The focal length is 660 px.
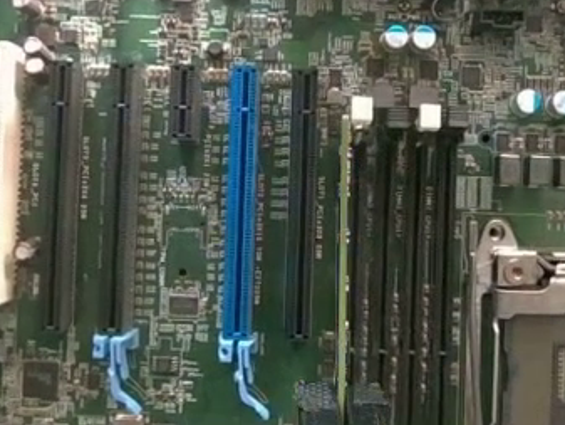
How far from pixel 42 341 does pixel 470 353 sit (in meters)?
0.145

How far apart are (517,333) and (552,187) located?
0.168ft

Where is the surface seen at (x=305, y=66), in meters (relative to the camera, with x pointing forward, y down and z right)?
(0.225, -0.050, 0.008)

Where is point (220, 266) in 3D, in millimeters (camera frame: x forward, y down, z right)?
(228, 18, -21)

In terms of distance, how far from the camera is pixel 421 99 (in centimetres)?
21.9

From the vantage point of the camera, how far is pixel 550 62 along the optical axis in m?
0.222

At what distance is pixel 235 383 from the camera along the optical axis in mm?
229

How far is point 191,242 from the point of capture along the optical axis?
0.228 meters

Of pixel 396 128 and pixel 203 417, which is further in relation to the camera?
pixel 203 417

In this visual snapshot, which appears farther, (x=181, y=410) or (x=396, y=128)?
(x=181, y=410)

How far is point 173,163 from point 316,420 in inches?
4.99

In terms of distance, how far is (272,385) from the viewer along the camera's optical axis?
230mm

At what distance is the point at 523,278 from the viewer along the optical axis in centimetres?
22.0

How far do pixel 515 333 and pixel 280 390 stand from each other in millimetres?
82

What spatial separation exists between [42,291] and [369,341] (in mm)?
109

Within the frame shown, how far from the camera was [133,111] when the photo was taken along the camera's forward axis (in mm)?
219

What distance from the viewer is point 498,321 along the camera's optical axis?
0.221m

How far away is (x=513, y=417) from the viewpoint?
225 mm

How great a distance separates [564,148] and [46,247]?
0.178 m

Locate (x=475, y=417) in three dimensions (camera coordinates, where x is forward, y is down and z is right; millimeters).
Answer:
(225, 68, 65)
